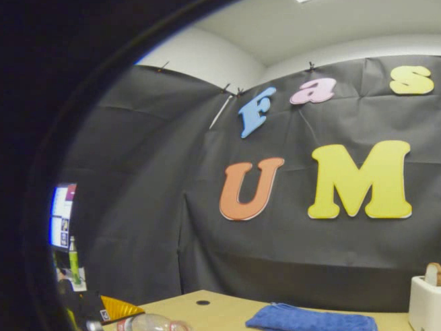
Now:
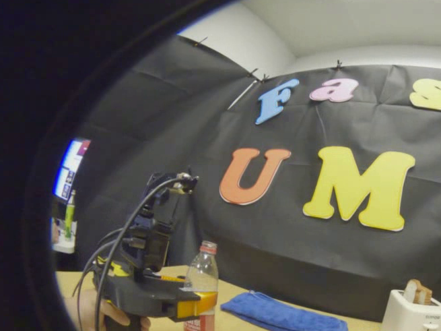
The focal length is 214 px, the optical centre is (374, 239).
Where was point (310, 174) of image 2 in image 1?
[308, 177]
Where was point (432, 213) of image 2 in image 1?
[437, 194]
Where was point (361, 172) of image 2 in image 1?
[359, 166]
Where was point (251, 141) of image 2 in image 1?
[241, 156]
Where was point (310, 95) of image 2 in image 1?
[290, 100]
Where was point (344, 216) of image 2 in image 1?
[350, 212]
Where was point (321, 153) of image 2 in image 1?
[315, 154]
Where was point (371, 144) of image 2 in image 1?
[363, 137]
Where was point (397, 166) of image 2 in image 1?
[393, 154]
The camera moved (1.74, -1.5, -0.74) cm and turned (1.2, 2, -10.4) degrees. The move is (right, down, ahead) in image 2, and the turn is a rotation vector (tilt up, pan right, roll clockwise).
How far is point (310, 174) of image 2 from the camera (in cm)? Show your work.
Same point in image 1: (308, 177)
Lens distortion: too large to triangulate
Depth ≈ 75.5 cm
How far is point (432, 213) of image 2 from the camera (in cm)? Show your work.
Same point in image 1: (437, 194)
Lens distortion: too large to triangulate
Depth ≈ 67.1 cm
